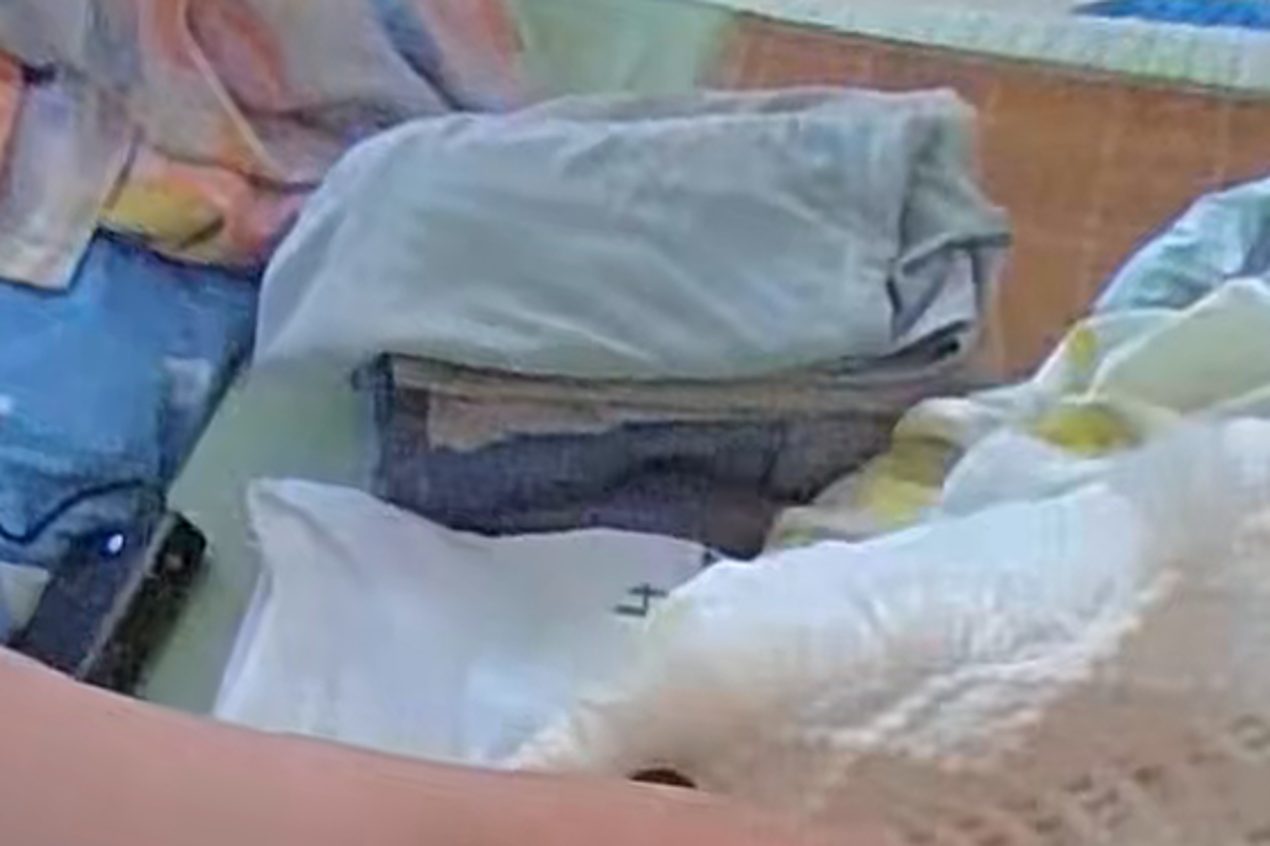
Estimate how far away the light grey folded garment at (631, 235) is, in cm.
77.8
